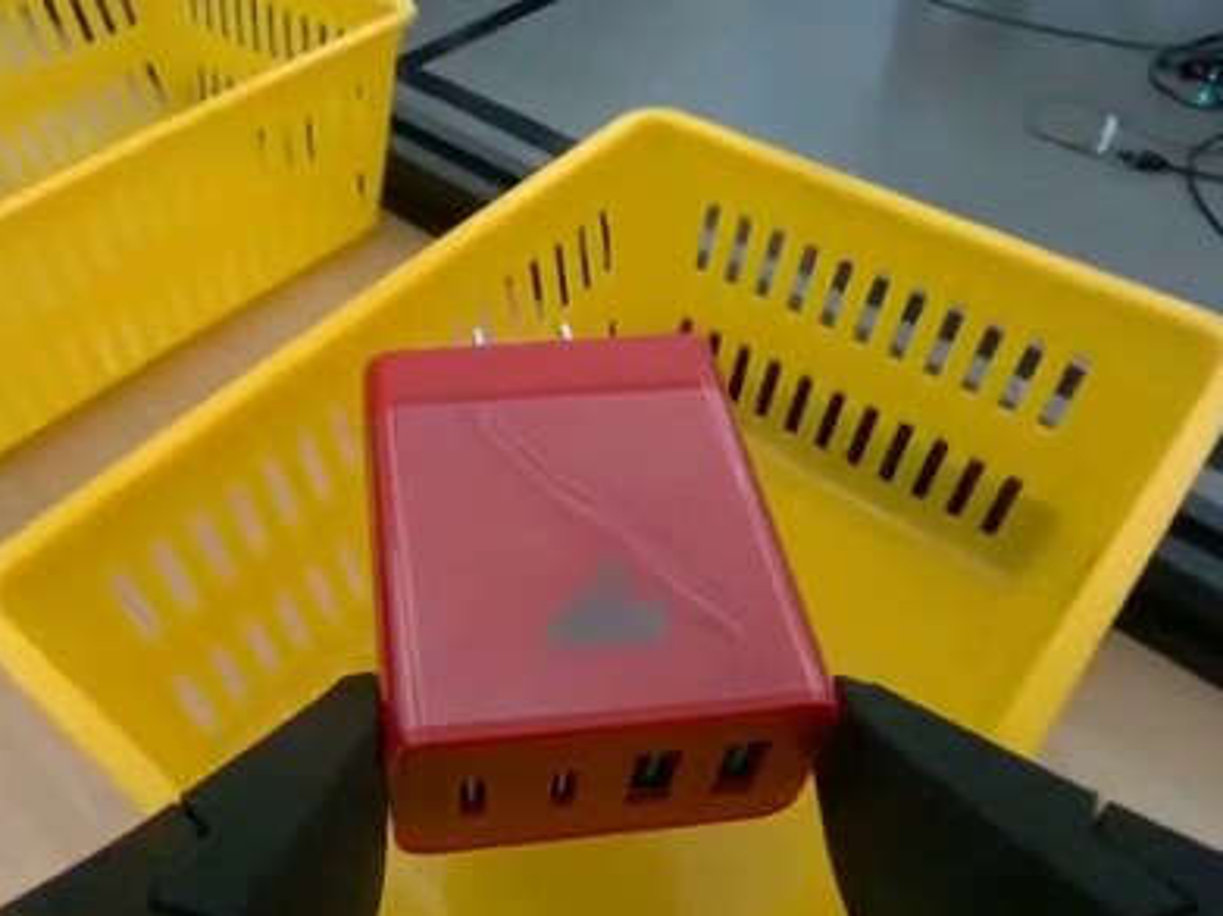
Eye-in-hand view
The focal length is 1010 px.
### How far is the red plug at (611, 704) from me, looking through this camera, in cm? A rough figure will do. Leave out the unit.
10

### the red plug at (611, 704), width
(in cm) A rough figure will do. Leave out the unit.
4

